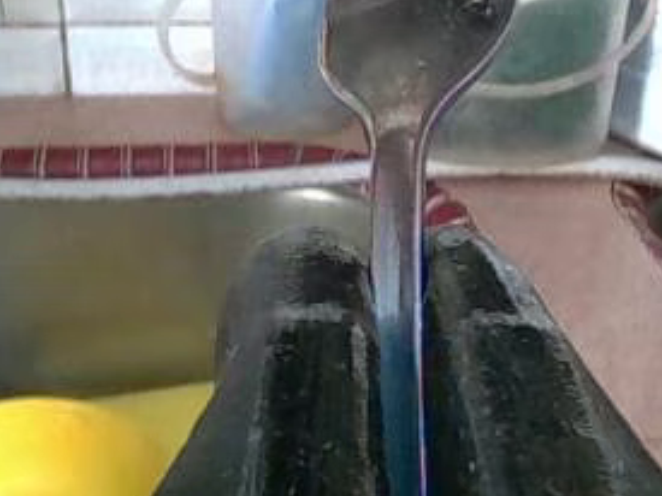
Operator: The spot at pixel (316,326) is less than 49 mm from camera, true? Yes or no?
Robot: no
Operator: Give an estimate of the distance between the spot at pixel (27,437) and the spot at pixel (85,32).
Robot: 214 mm
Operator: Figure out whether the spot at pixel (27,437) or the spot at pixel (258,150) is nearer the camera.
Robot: the spot at pixel (27,437)
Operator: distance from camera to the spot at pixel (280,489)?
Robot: 62 mm
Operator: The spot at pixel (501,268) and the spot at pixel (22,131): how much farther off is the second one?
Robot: 369 mm
